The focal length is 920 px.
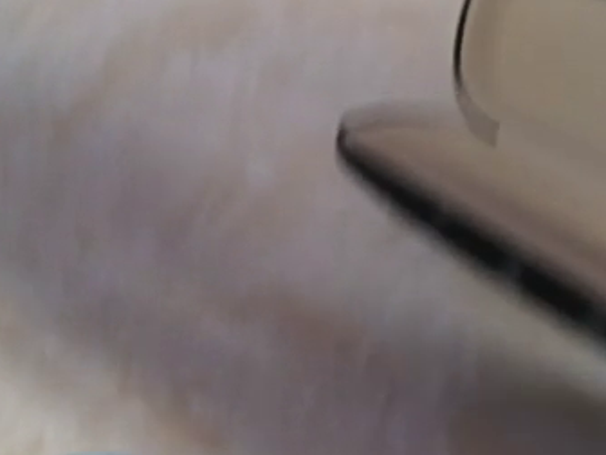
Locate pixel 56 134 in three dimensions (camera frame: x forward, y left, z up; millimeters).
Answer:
(413, 112, 43)

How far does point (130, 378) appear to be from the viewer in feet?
1.050

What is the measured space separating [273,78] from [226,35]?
0.138 ft

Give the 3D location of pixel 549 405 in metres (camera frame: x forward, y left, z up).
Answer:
(0.252, -0.070, -0.050)

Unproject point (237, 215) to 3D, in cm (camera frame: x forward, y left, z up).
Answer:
(34.0, 2.4, 0.4)

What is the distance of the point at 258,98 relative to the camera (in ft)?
1.209

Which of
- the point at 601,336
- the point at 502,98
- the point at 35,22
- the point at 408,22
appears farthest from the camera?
the point at 35,22

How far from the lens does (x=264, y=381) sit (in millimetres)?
297

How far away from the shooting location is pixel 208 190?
35.3 cm

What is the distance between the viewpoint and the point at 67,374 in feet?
1.096

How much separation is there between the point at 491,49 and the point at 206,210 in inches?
4.80

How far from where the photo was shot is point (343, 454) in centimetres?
27.1

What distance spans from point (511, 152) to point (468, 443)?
101 millimetres

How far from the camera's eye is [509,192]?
29.6 cm

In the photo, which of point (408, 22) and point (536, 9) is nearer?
point (536, 9)

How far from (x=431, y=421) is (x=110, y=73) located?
0.780 feet

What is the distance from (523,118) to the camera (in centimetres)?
30.1

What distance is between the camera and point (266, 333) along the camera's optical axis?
1.005 feet

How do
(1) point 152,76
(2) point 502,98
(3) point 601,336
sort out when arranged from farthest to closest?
(1) point 152,76
(2) point 502,98
(3) point 601,336

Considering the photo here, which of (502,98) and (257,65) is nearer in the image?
(502,98)

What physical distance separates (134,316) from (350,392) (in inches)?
3.75

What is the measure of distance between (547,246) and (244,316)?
10.5cm

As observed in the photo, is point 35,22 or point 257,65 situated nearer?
point 257,65
